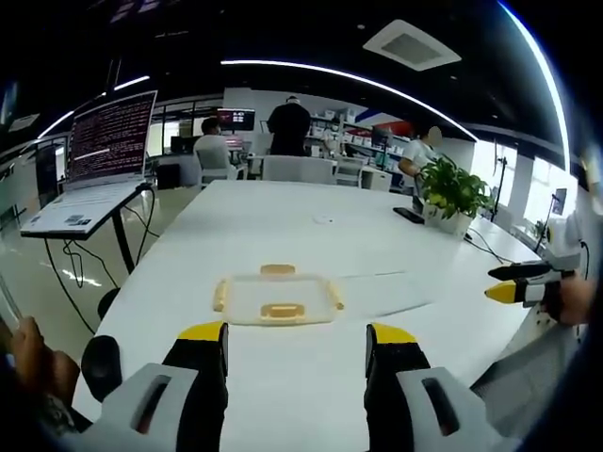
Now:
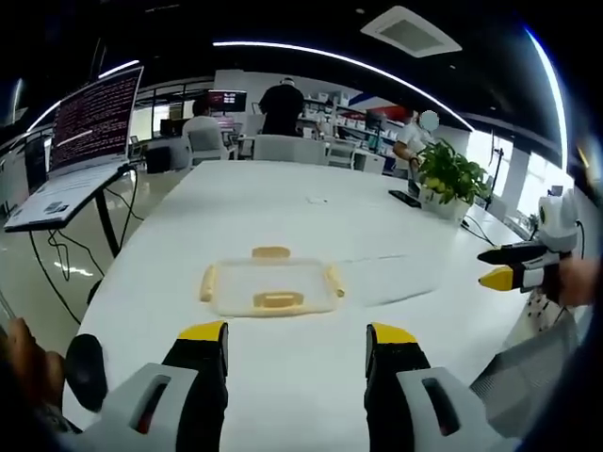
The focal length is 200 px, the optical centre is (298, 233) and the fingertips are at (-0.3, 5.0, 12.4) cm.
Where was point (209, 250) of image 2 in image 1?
[220, 265]
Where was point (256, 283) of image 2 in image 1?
[264, 296]
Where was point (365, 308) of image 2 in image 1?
[363, 319]
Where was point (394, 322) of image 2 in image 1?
[393, 323]
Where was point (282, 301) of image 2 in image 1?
[286, 312]
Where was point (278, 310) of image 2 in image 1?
[282, 320]
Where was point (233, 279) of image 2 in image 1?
[243, 292]
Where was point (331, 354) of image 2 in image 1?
[329, 359]
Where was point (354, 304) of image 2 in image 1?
[353, 316]
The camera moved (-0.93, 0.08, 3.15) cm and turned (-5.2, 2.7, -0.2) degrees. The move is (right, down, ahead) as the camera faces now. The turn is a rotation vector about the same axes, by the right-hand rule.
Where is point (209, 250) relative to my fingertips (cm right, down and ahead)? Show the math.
In image 1: (220, 265)
Lens distortion: small
With the camera's turn undone = (220, 265) rotated by (5.2, -2.7, 0.2) degrees = (210, 247)
Shift in y = 247 - 250 = -3 px, too small to triangulate
Estimated depth ≈ 33.1 cm
Right of the camera ≈ -15.9 cm
Down from the camera ≈ 3.0 cm
From the fingertips = (right, down, depth) - fingertips = (-15.9, 3.0, 33.1) - (-0.3, 5.0, 12.4) = (-15.6, -2.0, 20.7) cm
If I closed now, would that point be between the fingertips? no
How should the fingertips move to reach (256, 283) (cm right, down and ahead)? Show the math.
In image 1: (264, 296)
Lens distortion: small
With the camera's turn undone = (264, 296) rotated by (5.2, -2.7, 0.2) degrees = (255, 277)
Shift in y = 277 - 283 = -6 px, too small to triangulate
Estimated depth ≈ 28.2 cm
Right of the camera ≈ -6.2 cm
Down from the camera ≈ 7.4 cm
From the fingertips = (right, down, depth) - fingertips = (-6.2, 7.4, 28.2) - (-0.3, 5.0, 12.4) = (-5.9, 2.4, 15.8) cm
If I closed now, would that point be between the fingertips? no
